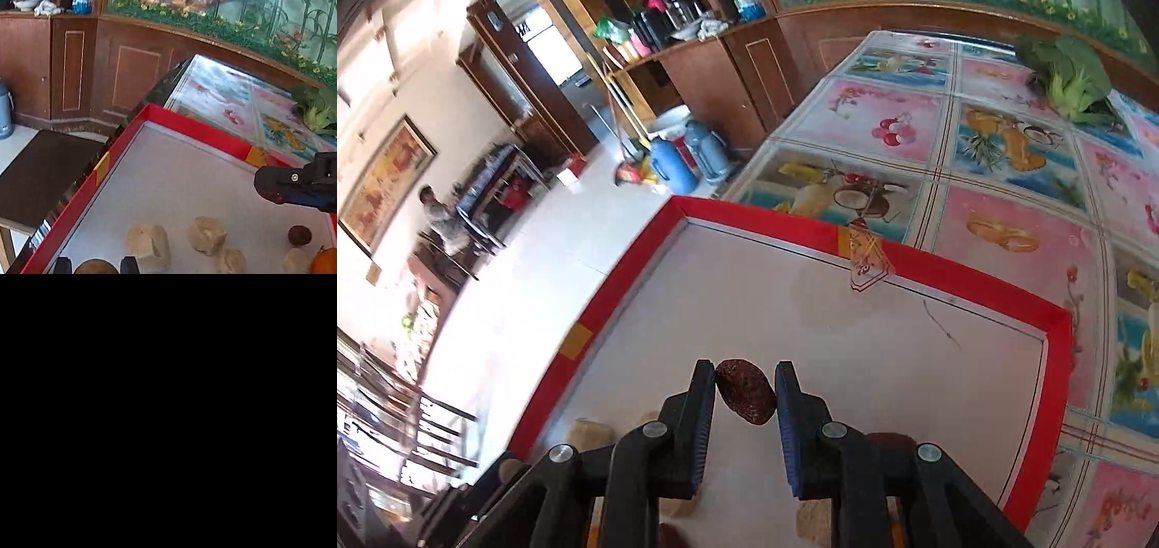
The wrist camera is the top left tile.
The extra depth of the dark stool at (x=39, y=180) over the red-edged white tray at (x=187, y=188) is 312 mm.
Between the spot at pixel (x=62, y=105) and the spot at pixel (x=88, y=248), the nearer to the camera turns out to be the spot at pixel (x=88, y=248).
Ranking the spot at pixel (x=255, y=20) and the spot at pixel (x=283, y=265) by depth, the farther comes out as the spot at pixel (x=255, y=20).
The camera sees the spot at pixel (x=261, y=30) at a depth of 1286 mm.
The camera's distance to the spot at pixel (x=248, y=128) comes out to 415 mm.
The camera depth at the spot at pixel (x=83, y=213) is 173 mm.
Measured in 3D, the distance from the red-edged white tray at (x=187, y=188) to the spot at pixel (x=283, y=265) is 104 mm.
